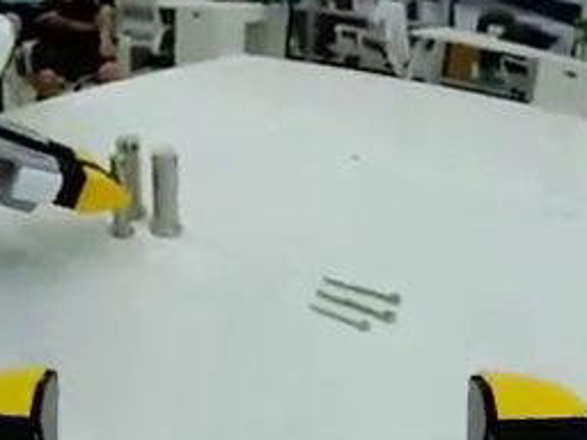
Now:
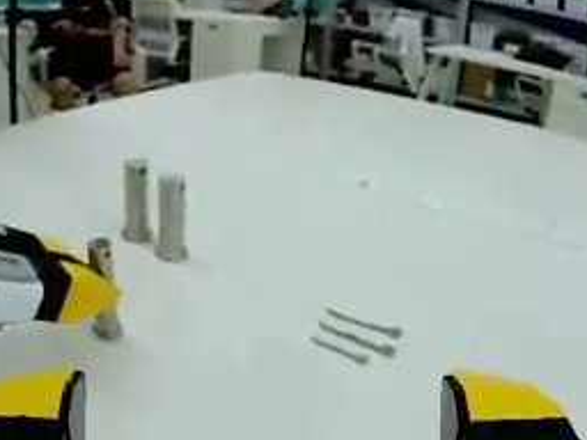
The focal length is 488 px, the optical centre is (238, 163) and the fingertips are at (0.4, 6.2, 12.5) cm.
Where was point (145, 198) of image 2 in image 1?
[138, 174]
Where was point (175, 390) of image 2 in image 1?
[173, 360]
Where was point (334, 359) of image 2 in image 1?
[333, 326]
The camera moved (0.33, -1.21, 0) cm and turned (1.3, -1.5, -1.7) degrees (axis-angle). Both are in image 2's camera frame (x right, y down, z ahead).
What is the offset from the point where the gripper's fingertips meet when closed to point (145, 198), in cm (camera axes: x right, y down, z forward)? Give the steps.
Same point in image 1: (138, 174)
Lens distortion: small
Without the rotation = (138, 174) rotated by (-1.3, 1.5, 1.7) degrees = (151, 182)
Shift in y = 182 - 198 = -16 px
Pixels from centre = 182 - 163 = 19 px
Depth = (focal length × move down - pixels from centre × move ahead) / shift = (488 × (-1.21) - 19 × 0) / (-16) = (-590.48 - 0) / (-16) = -590.48 / (-16) = 36.9 cm
Right of the camera ≈ -7.2 cm
Down from the camera ≈ 2.6 cm
From the fingertips = (right, down, depth) - fingertips = (-7.2, 2.6, 36.9) - (0.4, 6.2, 12.5) = (-7.6, -3.6, 24.4) cm
If I closed now, would that point be between the fingertips? no
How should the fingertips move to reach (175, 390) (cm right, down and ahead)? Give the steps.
Same point in image 1: (173, 360)
Lens distortion: too large to triangulate
Depth ≈ 23.5 cm
Right of the camera ≈ -3.3 cm
Down from the camera ≈ 11.9 cm
From the fingertips = (right, down, depth) - fingertips = (-3.3, 11.9, 23.5) - (0.4, 6.2, 12.5) = (-3.7, 5.7, 11.0) cm
If I closed now, would that point be between the fingertips? no
